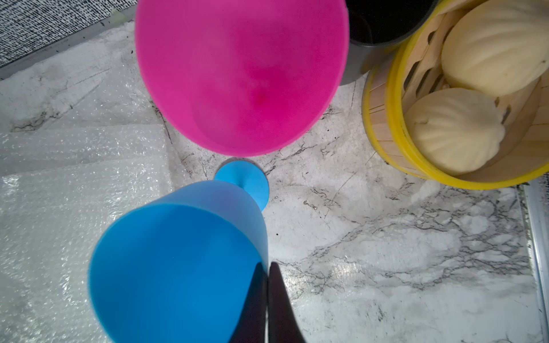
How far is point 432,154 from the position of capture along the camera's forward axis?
17.2 centimetres

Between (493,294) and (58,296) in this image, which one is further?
(58,296)

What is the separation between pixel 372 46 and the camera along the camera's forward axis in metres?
0.131

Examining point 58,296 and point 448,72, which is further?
point 58,296

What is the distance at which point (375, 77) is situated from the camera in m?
0.203

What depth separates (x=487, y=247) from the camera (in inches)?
9.26

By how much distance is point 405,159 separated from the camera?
0.601ft

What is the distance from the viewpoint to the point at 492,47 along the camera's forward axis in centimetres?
15.4

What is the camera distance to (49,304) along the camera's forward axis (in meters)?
0.291

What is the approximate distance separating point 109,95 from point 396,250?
41.8cm

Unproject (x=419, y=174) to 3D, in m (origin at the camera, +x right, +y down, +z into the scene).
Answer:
(0.157, 0.007, 0.197)

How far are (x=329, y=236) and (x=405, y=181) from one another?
0.112 metres

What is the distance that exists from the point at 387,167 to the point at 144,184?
1.038ft

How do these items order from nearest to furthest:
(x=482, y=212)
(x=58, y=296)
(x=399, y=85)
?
(x=399, y=85)
(x=482, y=212)
(x=58, y=296)

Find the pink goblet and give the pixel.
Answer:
(240, 74)

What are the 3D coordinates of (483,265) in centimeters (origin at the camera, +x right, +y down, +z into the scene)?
(26.8, 11.4, 23.8)

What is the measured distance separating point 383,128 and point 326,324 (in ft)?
0.813

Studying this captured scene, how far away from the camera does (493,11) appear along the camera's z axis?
15.4 centimetres
